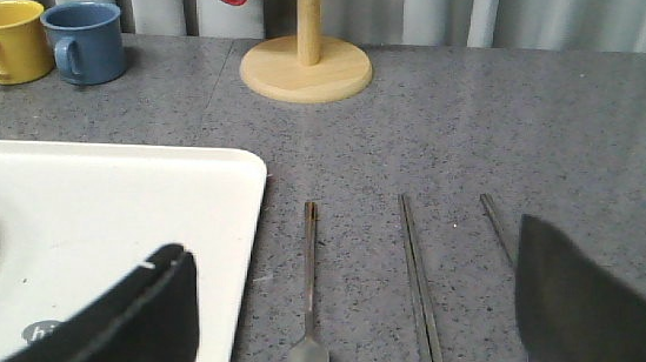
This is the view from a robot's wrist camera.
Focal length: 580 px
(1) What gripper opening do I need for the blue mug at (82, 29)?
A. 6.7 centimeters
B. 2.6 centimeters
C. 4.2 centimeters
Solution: A. 6.7 centimeters
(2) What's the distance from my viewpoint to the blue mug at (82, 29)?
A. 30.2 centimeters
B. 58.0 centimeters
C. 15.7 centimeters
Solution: B. 58.0 centimeters
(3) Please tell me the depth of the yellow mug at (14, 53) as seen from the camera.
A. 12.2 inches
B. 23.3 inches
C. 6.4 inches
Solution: B. 23.3 inches
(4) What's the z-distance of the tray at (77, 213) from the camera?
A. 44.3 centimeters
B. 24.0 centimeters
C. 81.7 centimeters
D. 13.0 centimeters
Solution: A. 44.3 centimeters
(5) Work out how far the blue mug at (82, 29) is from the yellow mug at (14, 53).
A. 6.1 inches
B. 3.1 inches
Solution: B. 3.1 inches
